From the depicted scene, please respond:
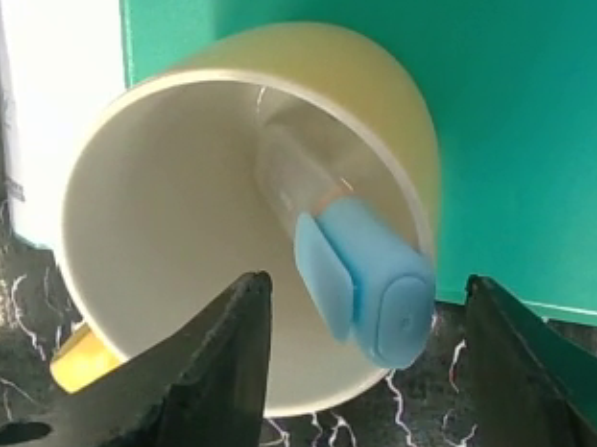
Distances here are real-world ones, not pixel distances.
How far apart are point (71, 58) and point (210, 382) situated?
0.608ft

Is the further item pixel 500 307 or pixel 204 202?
pixel 204 202

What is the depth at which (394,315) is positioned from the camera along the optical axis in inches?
5.63

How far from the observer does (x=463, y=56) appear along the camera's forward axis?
0.745 feet

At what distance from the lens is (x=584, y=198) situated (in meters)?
0.238

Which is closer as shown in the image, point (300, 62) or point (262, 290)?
point (262, 290)

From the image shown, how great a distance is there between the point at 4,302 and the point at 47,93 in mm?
100

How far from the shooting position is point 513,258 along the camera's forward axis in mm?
253

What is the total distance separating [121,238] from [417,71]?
10.5cm

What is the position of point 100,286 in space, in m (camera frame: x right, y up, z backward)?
(-0.044, -0.014, -0.176)

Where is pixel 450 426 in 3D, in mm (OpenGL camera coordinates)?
(60, -80, -294)

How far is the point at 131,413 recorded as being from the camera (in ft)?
0.276

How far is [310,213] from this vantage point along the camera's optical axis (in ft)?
0.576

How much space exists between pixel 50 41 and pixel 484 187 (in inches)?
5.93

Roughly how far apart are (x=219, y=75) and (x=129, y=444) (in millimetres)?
88

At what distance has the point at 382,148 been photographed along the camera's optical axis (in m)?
0.144

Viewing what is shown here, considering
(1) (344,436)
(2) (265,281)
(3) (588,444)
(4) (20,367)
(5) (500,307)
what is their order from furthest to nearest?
1. (4) (20,367)
2. (1) (344,436)
3. (2) (265,281)
4. (5) (500,307)
5. (3) (588,444)

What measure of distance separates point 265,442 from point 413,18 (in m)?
0.185

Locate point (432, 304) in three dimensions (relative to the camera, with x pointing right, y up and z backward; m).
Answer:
(0.027, -0.016, -0.147)

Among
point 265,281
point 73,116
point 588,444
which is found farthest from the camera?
point 73,116

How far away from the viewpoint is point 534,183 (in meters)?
0.239

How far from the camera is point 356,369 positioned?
0.548 feet

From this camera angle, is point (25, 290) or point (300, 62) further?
point (25, 290)
